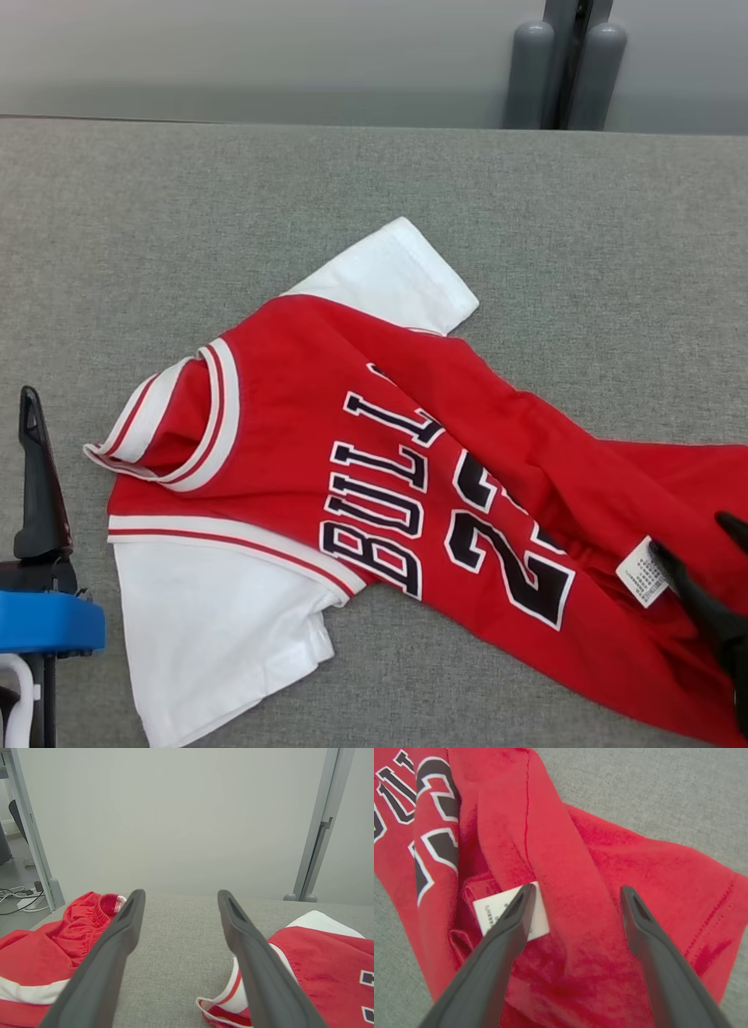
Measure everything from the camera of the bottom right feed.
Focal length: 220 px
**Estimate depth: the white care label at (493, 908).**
Depth: 10.7cm.

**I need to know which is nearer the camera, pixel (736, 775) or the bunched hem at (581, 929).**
The bunched hem at (581, 929) sits closer.

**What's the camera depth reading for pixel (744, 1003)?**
It's about 10.3cm away.

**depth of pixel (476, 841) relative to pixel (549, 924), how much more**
2.5cm more distance.

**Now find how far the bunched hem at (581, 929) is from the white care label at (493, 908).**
Somewhere around 4.5cm.

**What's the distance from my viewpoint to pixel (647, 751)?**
17.3cm.

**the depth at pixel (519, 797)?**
Depth: 13.6cm.

